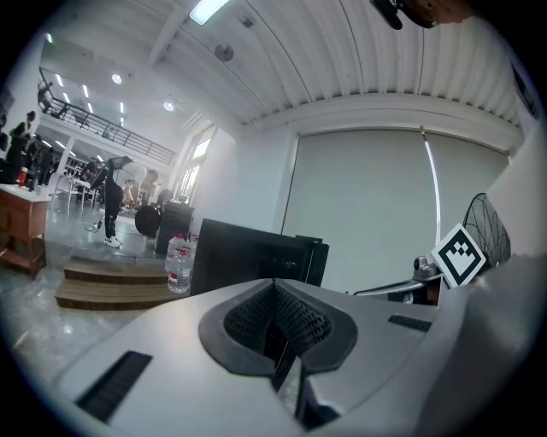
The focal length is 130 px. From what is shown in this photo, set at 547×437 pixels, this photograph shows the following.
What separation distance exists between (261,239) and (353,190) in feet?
5.04

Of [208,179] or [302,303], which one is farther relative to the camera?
[208,179]

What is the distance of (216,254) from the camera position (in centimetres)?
35.2

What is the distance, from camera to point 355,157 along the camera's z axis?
1.52 metres

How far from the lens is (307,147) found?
197.0 centimetres

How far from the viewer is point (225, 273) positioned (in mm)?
362

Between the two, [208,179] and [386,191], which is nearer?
[386,191]

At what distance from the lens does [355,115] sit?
1449 mm

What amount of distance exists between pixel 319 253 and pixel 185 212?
8.415 feet

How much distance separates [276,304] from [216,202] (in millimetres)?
2653

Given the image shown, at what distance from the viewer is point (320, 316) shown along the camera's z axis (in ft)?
0.20

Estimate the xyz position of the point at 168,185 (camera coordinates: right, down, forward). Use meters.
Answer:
(-3.899, -1.202, 3.965)

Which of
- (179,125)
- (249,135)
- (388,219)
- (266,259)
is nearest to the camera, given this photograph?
(266,259)

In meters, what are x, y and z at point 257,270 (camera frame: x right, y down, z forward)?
(-0.054, 0.182, 0.420)

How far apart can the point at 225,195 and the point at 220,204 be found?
0.20 m

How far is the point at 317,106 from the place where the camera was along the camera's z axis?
1641mm

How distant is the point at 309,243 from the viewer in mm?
495

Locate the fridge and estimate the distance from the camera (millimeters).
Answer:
(252, 255), 410 millimeters
